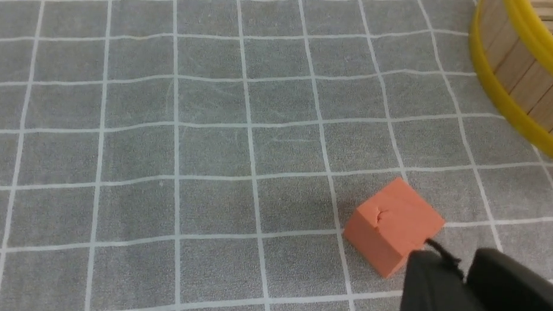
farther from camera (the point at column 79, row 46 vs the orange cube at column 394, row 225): the point at column 79, row 46
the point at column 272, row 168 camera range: 13.2 inches
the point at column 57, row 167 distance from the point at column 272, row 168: 5.1 inches
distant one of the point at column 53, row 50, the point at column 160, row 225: the point at column 53, row 50
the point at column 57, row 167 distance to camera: 12.5 inches
